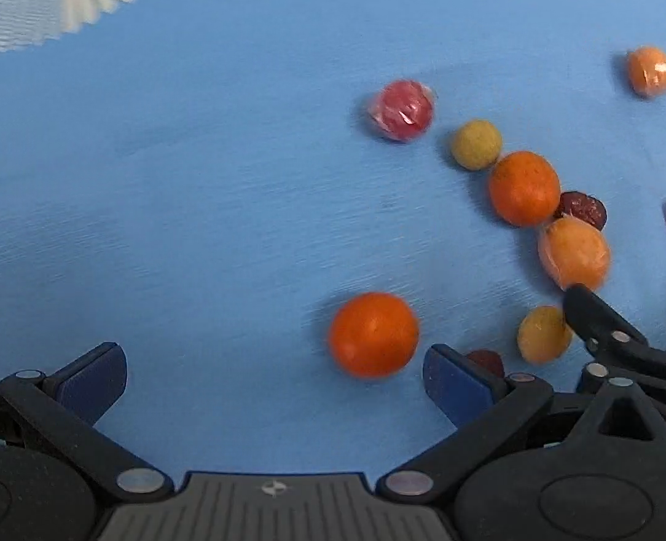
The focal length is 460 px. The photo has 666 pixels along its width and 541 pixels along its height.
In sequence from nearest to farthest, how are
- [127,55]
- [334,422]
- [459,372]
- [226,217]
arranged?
[459,372] → [334,422] → [226,217] → [127,55]

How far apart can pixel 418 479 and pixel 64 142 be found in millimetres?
244

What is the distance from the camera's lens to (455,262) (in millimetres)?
215

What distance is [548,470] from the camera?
0.063 meters

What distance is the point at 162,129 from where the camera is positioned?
22.2cm

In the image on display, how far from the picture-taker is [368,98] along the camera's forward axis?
0.775 ft

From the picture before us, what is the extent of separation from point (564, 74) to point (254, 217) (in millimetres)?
225

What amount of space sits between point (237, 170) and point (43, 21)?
0.196m

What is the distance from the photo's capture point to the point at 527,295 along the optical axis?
0.702 ft

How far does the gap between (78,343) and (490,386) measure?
0.178m

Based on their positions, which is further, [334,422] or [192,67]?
[192,67]

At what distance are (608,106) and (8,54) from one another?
0.413m

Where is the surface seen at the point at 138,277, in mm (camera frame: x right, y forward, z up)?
(-91, 200, -4)

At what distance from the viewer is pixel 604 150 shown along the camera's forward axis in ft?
0.798

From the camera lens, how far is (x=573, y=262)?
0.639 feet

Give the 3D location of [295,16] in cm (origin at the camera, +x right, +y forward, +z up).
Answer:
(-2.0, 24.9, 15.6)

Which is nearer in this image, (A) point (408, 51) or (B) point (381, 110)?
(B) point (381, 110)

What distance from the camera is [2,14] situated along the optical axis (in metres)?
0.235

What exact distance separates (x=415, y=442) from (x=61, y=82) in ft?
0.916

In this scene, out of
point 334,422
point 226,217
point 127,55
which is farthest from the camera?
point 127,55

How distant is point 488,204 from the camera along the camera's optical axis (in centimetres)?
22.5

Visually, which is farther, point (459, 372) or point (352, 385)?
point (352, 385)

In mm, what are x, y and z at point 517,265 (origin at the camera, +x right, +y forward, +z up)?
(93, 218, 1)
